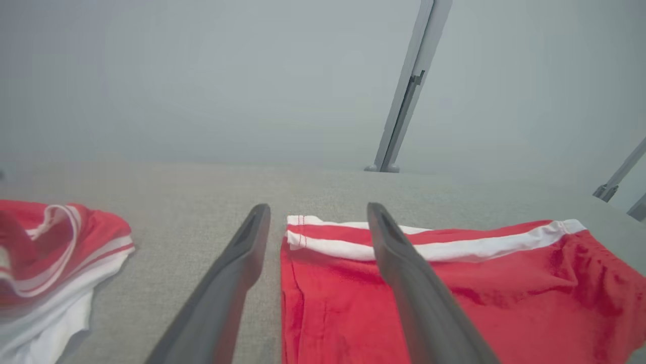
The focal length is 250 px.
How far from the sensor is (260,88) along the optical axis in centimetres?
55.1

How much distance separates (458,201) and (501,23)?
1.677ft

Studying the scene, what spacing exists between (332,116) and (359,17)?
0.703ft

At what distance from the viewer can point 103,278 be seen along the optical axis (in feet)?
0.580

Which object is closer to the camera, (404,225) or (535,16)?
(404,225)

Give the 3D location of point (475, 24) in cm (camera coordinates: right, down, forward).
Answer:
(35.3, -39.1, 55.6)

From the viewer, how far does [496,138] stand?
74.8 centimetres

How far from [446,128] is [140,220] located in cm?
74.0

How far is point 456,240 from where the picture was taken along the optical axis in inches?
9.76

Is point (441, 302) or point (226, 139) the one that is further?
point (226, 139)

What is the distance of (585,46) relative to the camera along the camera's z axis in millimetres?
617

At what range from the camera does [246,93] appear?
552 millimetres

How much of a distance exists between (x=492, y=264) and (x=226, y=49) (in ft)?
1.869

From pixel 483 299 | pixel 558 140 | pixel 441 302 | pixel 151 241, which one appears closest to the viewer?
pixel 441 302

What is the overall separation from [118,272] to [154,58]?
473 millimetres

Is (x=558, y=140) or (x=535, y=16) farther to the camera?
(x=558, y=140)

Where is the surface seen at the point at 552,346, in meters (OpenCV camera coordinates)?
(0.168, 0.112, 0.170)

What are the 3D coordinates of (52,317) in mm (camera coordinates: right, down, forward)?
(-168, 78, 143)

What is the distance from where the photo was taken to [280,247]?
233 mm

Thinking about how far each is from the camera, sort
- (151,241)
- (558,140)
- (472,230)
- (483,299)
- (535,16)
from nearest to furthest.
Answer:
(483,299), (151,241), (472,230), (535,16), (558,140)

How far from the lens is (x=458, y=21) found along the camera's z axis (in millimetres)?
549

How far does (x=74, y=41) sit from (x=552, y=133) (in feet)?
4.101

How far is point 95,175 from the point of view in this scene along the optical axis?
304 mm
